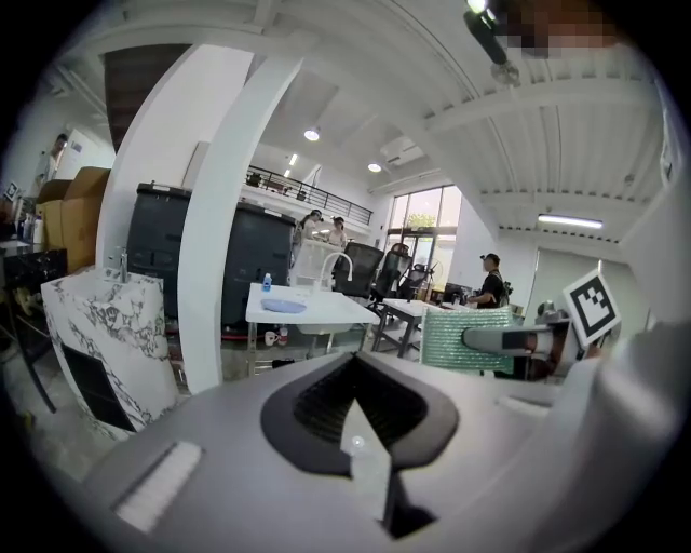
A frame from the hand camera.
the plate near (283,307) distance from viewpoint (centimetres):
81
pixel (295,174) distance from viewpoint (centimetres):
561
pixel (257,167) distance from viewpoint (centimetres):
484
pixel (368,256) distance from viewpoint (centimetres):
177
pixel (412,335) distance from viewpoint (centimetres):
185
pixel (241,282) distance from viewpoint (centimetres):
103
